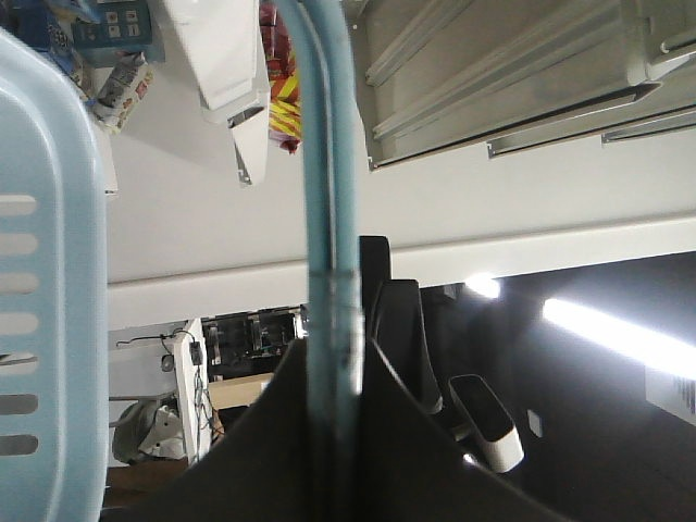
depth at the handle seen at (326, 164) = 8.7 centimeters
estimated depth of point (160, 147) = 123.4 centimeters
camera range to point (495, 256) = 149.1 centimeters
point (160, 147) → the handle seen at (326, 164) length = 123.2 centimeters
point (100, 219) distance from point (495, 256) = 136.1 centimeters
